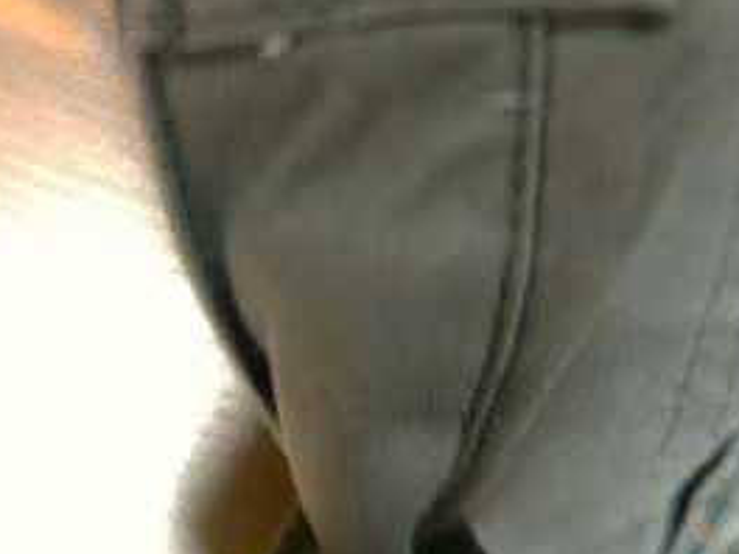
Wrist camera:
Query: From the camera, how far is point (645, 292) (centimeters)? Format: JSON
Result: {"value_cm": 17.7}
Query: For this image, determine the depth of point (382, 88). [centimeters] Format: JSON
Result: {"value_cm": 15.9}
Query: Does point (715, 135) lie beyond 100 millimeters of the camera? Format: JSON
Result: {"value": true}
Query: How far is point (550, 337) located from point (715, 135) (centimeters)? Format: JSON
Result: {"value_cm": 5.0}
